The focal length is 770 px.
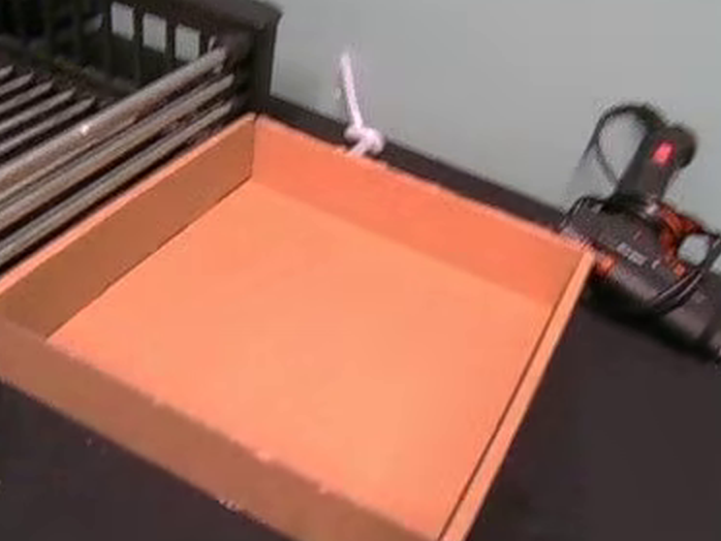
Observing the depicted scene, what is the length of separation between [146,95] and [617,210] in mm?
238

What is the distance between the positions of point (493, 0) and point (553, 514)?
298mm

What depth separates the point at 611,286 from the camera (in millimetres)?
389

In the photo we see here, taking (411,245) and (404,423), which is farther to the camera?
(411,245)

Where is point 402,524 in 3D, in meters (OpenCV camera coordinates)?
(0.013, 0.080, 0.234)

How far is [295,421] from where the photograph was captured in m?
0.311

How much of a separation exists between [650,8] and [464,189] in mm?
141

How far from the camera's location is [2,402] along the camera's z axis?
0.296 m

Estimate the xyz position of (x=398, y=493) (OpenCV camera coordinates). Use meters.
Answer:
(0.015, 0.087, 0.290)

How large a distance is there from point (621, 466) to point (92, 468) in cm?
21.7

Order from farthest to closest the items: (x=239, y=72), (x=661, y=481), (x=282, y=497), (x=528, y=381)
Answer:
(x=239, y=72) > (x=661, y=481) > (x=528, y=381) > (x=282, y=497)

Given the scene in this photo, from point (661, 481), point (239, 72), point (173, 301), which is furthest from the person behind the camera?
point (239, 72)

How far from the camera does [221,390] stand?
1.042ft

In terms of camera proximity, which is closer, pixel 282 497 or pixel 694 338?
pixel 282 497

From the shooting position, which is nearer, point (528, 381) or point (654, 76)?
point (528, 381)

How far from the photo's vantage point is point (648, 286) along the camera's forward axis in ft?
1.255

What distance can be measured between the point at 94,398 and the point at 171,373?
46 millimetres

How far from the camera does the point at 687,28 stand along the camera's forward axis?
1.367 feet

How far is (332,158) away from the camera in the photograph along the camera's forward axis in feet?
1.378

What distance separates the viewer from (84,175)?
327mm

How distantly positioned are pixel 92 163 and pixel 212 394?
0.365 feet

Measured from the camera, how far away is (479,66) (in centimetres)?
47.8

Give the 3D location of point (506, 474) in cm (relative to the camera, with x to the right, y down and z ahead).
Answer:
(6.0, 8.4, 30.7)
